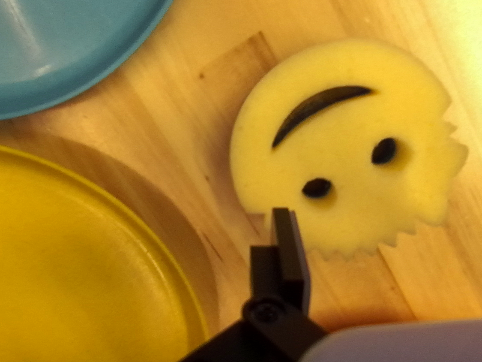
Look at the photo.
Jaw opening for the smiley-face sponge at pixel (357,140)?
Somewhere near 3.8 inches.

closer to camera: the smiley-face sponge at pixel (357,140) or the yellow plate at pixel (5,294)?
The smiley-face sponge is nearer the lens.

